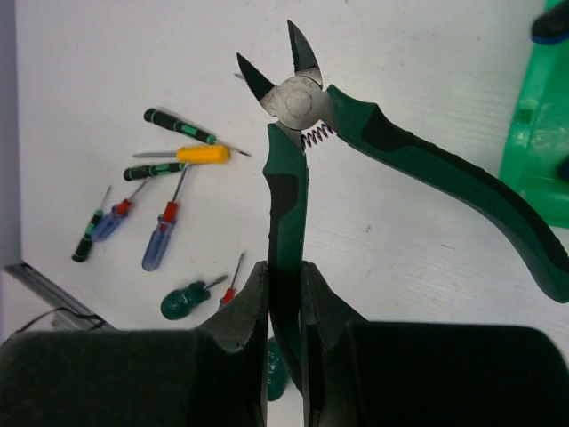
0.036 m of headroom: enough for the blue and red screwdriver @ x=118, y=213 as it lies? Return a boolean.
True

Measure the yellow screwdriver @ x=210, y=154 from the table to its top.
Roughly 0.015 m.

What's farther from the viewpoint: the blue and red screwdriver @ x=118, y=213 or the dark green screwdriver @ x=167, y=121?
The blue and red screwdriver.

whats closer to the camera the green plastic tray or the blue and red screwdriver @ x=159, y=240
The green plastic tray.

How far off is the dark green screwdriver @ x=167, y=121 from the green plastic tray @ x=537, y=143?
Roughly 0.340 m.

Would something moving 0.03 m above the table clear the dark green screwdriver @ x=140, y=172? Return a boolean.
True

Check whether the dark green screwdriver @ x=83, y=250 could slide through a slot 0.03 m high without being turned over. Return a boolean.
True

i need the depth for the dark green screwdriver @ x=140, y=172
Roughly 0.415 m.

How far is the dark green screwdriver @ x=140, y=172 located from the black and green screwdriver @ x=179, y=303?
Roughly 0.162 m.

